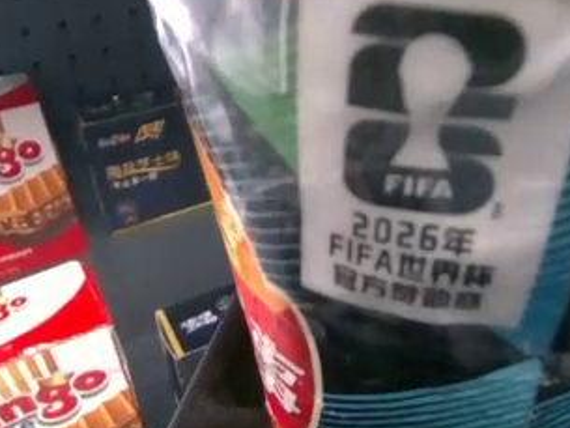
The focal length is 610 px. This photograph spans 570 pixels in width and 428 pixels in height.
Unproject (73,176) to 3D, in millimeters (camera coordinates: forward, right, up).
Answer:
(468, -151, 27)

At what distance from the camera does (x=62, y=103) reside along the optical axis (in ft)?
1.525

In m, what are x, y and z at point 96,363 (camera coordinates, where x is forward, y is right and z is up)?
(0.283, -0.084, -0.067)

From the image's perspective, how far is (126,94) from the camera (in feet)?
1.608

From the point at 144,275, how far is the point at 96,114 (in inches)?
4.93

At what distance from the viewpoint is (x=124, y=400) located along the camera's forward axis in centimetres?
30.7

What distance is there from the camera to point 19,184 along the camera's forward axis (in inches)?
16.95

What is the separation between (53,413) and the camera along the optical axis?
28.7 centimetres

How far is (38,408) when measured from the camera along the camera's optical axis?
28.1cm

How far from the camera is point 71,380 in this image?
0.924 ft

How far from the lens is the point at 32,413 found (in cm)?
28.1
